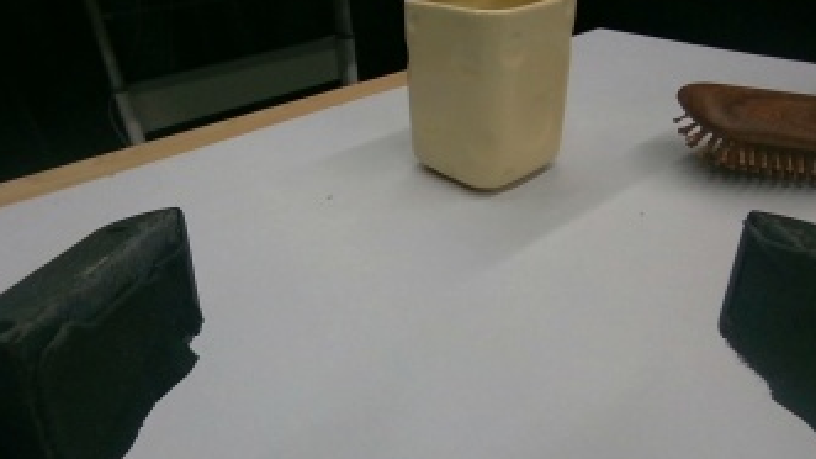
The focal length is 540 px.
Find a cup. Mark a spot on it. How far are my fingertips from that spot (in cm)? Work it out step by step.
Where the fingertips would meet: pixel (445, 226), depth ~ 10.8 cm
Cup: pixel (489, 28), depth ~ 28.0 cm
Ahead = object depth - fingertip depth = 28.0 - 10.8 = 17.2 cm
Right of the fingertips ~ 3.1 cm
Down from the fingertips ~ -11.2 cm
Distance = sqrt(ahead**2 + right**2 + down**2) = sqrt(17.2**2 + 3.1**2 + (-11.2)**2) = 20.8 cm
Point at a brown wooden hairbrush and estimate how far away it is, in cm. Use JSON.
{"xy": [782, 134], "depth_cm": 32.0}
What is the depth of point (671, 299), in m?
0.253
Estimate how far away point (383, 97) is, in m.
0.517
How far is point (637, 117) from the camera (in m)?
0.442
